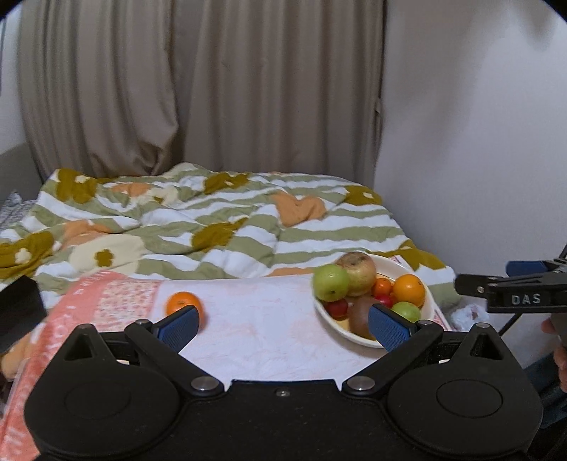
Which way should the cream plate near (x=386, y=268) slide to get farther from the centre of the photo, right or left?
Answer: right
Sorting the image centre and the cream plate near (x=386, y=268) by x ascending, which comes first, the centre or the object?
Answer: the centre
